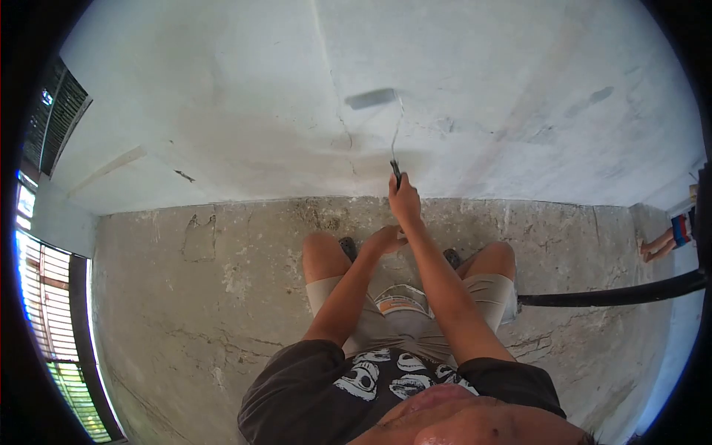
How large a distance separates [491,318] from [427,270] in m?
0.236

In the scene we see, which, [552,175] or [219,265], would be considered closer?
[552,175]

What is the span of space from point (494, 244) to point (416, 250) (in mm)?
270

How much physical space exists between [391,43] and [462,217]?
0.964 metres

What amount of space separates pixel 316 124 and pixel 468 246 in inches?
36.11

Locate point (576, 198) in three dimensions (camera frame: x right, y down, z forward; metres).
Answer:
(1.458, -0.151, 1.065)

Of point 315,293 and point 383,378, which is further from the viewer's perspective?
point 315,293

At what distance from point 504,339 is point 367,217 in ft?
3.360

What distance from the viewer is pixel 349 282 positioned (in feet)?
1.550

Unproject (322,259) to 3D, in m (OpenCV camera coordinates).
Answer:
(-0.104, 0.093, 0.530)

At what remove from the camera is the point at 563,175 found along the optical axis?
81.4 cm

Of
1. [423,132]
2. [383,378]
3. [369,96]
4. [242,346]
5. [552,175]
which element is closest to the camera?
[383,378]

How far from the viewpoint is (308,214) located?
44.92 inches

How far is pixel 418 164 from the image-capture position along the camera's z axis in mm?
843

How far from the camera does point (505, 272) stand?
20.45 inches

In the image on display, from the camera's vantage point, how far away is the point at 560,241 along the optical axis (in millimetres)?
1055

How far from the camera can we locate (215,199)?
1.156 meters

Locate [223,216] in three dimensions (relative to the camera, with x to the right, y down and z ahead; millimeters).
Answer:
(-846, -25, 1162)

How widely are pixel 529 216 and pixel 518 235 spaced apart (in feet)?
0.474

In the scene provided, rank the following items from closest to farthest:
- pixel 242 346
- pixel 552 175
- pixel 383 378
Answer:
pixel 383 378 < pixel 552 175 < pixel 242 346

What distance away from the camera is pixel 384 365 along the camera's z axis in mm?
363

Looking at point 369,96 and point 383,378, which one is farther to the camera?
point 369,96

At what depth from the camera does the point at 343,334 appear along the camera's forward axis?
1.478ft
